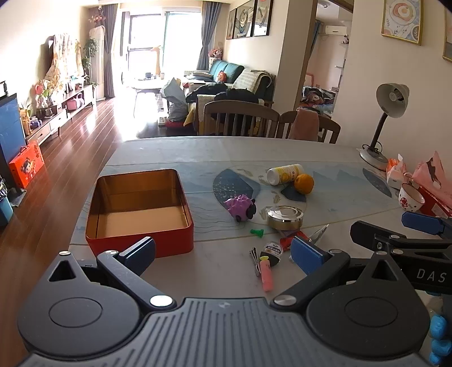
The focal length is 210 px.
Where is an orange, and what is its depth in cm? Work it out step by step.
Position in the image: (303, 184)
Edge pixels: (300, 193), (307, 174)
Span in the image = sqrt((307 - 300)^2 + (193 - 174)^2) = 20 px
Physical span: about 5.2 cm
Depth = focal length * physical span / span in the image = 210 * 5.2 / 20 = 54.6 cm
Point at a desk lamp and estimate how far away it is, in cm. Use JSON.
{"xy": [391, 94], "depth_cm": 55.2}
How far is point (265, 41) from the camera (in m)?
2.128
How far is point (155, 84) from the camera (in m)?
2.927
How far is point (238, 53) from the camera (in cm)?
311.7
